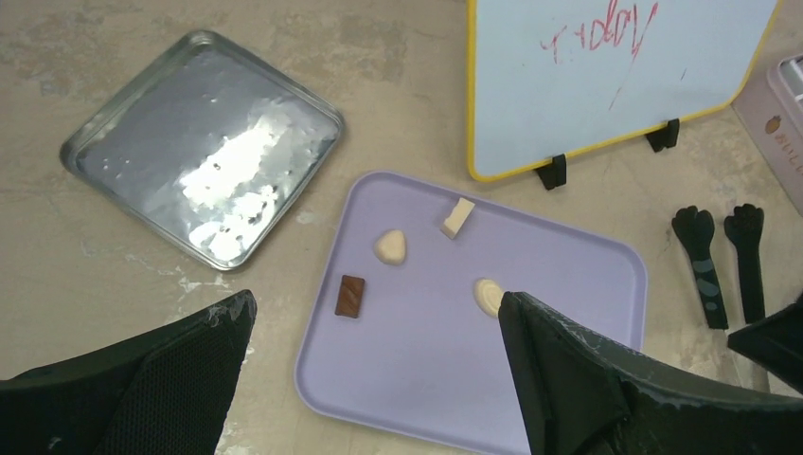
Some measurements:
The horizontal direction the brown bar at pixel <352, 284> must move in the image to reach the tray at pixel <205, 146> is left.
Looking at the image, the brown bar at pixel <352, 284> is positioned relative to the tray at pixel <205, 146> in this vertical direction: down.
